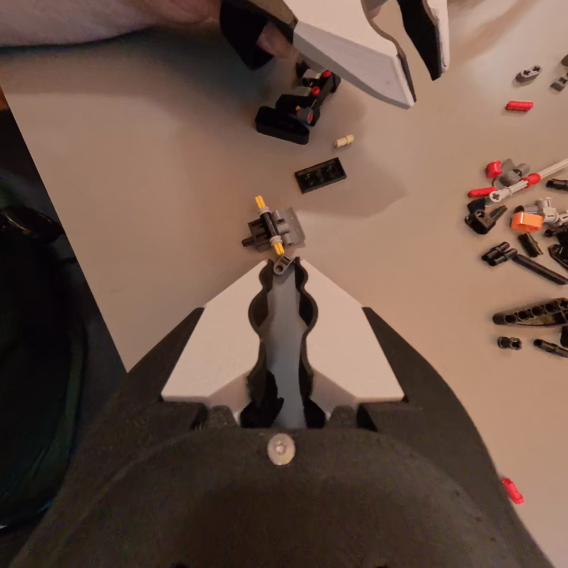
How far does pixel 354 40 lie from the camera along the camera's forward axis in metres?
0.10

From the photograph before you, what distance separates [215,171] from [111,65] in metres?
0.13

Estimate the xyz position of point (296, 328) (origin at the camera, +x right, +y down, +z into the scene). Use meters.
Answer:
(0.008, 0.028, 0.149)

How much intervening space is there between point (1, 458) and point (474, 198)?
36.9 centimetres

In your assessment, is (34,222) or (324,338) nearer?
(324,338)

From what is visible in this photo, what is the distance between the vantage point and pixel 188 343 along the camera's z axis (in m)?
0.08

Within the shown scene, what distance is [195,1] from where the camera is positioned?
132 mm

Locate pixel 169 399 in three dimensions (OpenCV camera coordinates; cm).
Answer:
(-3.0, 3.0, 6.3)

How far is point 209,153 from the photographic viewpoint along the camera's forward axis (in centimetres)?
17.2

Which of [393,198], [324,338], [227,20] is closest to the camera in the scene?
[324,338]

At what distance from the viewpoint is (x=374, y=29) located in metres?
0.10

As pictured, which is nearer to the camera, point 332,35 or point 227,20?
point 332,35

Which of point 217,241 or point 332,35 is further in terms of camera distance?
point 217,241

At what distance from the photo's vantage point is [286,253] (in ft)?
0.52

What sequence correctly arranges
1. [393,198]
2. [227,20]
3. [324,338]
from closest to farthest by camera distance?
[324,338] → [227,20] → [393,198]

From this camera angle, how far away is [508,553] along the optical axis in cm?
3.8

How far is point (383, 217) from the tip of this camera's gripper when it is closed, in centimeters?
7.2

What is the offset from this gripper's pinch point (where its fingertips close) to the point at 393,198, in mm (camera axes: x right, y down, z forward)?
(74, -43, 9)

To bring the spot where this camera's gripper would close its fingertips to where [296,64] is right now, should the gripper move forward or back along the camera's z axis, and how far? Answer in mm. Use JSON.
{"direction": "forward", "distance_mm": 27}

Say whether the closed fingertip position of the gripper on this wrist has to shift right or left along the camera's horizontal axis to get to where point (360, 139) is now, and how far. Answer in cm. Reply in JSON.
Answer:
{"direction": "right", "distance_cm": 5.4}

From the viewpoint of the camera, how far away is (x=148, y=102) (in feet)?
0.59

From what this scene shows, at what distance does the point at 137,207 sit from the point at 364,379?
0.18m

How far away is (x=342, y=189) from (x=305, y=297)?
0.10 metres

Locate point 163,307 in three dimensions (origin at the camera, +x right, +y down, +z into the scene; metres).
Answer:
(-0.078, 0.015, 0.154)

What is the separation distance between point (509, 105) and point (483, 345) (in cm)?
16.6

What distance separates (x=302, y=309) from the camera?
0.365 ft

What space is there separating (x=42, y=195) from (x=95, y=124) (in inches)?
4.16
